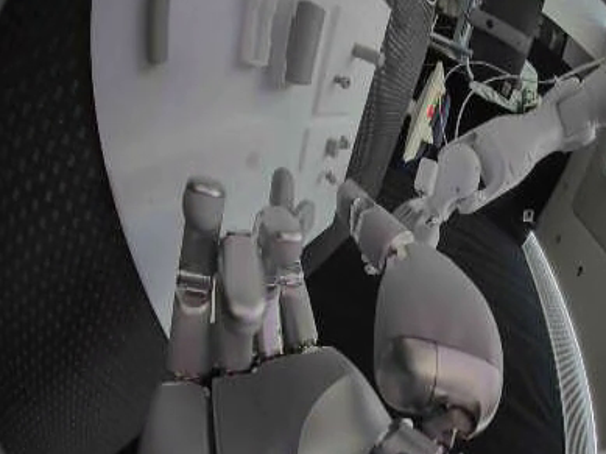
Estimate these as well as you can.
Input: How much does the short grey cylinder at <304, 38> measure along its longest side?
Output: 6.0 centimetres
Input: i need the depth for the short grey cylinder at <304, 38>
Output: 15.0 centimetres
